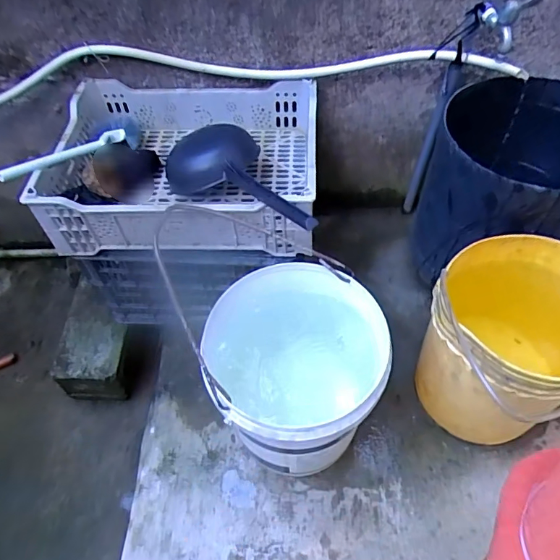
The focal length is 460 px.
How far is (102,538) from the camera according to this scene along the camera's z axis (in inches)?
44.35

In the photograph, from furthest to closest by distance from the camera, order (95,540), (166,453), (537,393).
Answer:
(95,540), (166,453), (537,393)

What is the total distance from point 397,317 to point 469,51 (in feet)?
2.05

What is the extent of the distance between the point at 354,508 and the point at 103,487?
657 millimetres

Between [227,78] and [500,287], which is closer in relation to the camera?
[500,287]

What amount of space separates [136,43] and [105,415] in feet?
3.04

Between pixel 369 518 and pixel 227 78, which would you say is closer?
pixel 369 518

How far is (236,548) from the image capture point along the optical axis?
2.960 feet

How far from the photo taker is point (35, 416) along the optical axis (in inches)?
46.72

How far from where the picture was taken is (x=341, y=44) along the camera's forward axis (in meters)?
0.98

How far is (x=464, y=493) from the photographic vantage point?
0.93m

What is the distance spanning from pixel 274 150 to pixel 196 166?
10.54 inches

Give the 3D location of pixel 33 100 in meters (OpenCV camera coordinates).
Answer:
(-0.590, -0.429, 1.109)

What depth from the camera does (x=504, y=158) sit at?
3.340 ft

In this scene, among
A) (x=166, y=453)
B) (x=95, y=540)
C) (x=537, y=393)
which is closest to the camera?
(x=537, y=393)

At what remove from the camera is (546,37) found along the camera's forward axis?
99.0 cm

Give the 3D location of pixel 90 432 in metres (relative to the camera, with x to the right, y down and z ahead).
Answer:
(-0.499, 0.402, 1.220)

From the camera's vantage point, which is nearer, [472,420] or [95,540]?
[472,420]

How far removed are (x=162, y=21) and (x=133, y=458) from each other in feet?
3.46

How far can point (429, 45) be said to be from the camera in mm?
994

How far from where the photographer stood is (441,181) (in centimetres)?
93.8

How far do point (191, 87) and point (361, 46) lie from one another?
0.39 metres

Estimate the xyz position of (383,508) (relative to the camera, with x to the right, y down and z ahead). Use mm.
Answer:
(208, 462, 933)
